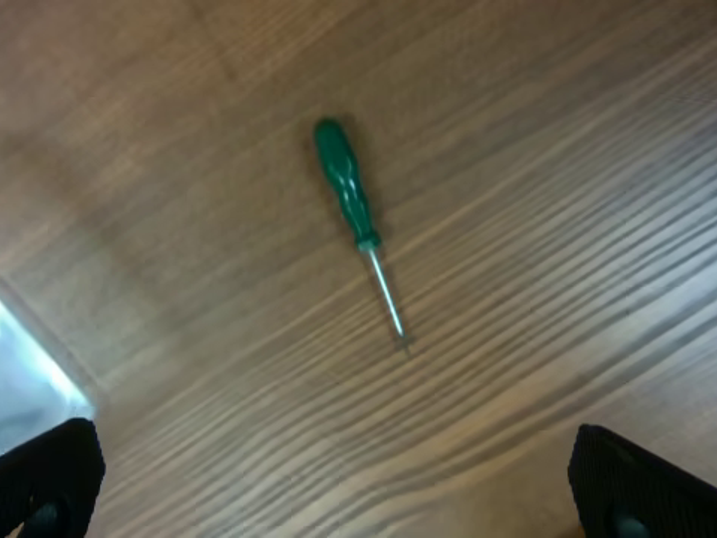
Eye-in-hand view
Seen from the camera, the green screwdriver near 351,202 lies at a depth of 26.3 cm.
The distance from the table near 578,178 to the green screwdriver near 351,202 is 12.8 cm.
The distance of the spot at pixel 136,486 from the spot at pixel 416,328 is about 20.2 cm.
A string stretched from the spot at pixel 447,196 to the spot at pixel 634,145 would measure 10.6 cm.
